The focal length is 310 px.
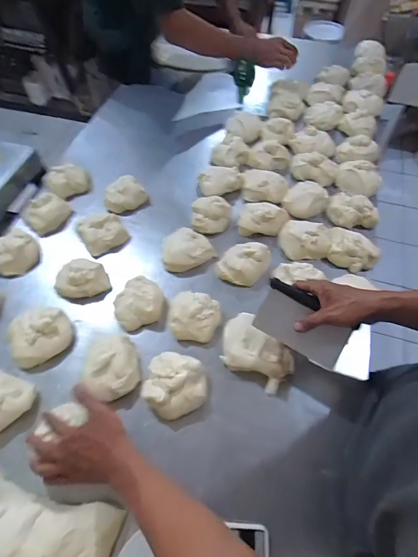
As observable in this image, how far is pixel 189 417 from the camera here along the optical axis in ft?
1.831

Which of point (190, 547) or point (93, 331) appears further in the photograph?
point (93, 331)

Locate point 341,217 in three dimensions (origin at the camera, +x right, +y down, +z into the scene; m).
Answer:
(0.322, -0.148, 0.762)

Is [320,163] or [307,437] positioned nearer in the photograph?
[307,437]

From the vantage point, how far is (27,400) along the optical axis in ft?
1.831

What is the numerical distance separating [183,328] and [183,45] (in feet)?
2.959

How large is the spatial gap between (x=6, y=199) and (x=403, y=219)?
2.101m

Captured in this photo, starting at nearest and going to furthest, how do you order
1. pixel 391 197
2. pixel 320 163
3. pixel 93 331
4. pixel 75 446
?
pixel 75 446 → pixel 93 331 → pixel 320 163 → pixel 391 197

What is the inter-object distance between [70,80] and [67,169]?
2048 mm

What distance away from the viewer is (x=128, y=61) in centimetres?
122.9

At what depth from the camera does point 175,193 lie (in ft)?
2.992

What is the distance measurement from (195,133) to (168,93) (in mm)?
210

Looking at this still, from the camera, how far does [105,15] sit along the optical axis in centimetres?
115.5

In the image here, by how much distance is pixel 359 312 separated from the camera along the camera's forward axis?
1.530 ft

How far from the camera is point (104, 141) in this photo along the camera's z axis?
3.486 ft

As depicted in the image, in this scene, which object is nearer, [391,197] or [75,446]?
[75,446]

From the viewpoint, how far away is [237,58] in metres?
1.041

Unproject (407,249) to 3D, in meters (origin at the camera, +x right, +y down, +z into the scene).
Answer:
(1.203, -0.177, 1.895)

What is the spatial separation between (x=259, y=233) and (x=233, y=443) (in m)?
0.460

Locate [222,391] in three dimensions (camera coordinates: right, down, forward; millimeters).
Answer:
(24, 209, 581)

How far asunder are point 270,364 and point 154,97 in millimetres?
1036

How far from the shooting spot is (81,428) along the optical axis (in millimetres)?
466

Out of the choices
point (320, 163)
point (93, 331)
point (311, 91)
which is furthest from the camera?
point (311, 91)
